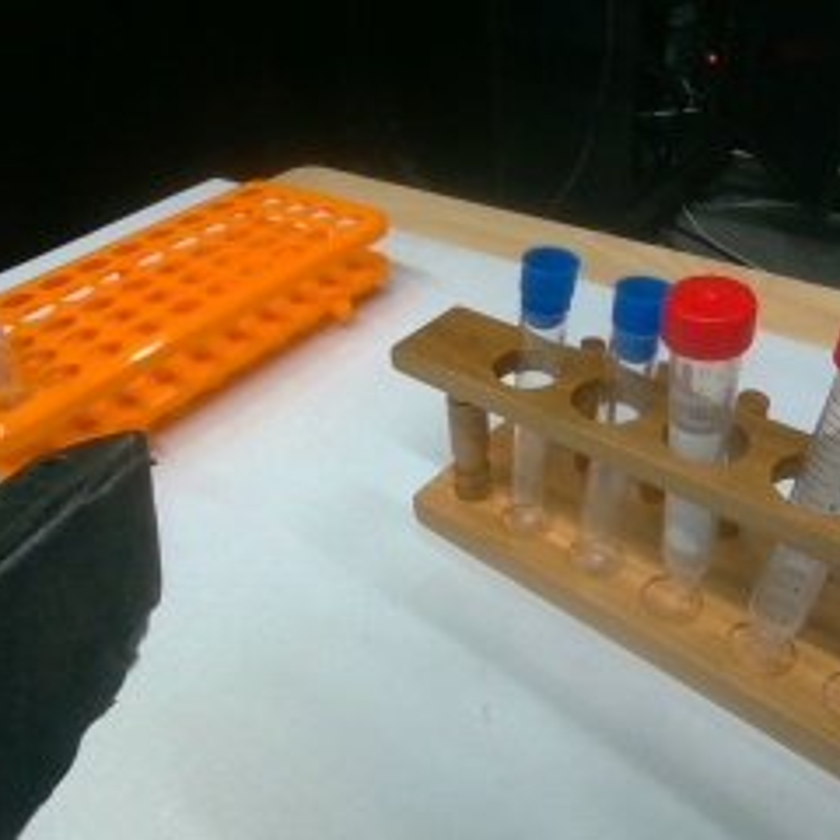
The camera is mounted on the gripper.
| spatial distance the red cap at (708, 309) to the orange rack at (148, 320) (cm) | 28.2 |
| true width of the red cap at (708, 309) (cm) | 1.9 |
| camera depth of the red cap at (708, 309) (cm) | 17.0 |
